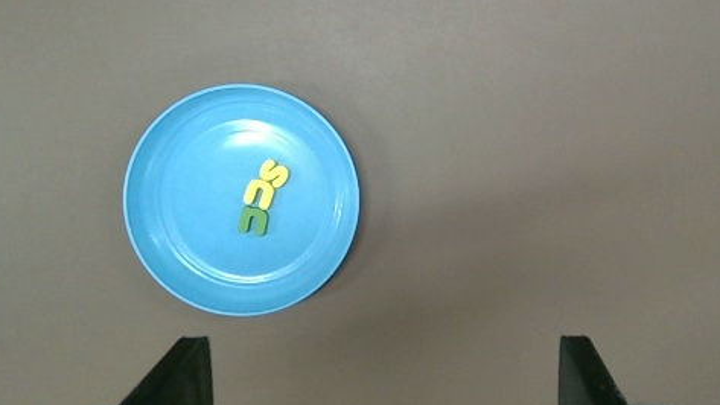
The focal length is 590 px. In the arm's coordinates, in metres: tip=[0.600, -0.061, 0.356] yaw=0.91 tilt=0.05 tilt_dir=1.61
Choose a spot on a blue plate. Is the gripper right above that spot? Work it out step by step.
Blue plate: pixel (242, 186)
Where the gripper would land: (398, 173)
Offset right in the picture ≈ -0.135 m
Offset up in the picture ≈ -0.007 m
Picture right, in the arm's axes = (cos(yaw), sin(yaw)) = (cos(0.91), sin(0.91)) = (0.614, 0.790)
Picture up, in the arm's axes = (-sin(yaw), cos(yaw)) = (-0.790, 0.614)
Move = offset right × picture right + offset up × picture up = -0.135 × (0.614, 0.790) + (-0.007) × (-0.790, 0.614) = (-0.077, -0.111) m
Target = tip + move = (0.600, -0.061) + (-0.077, -0.111) = (0.523, -0.172) m
Length of the move = √((-0.077)² + (-0.111)²) = 0.135 m
Lined up (within 0.02 m)? 0.135 ≥ 0.02, so no
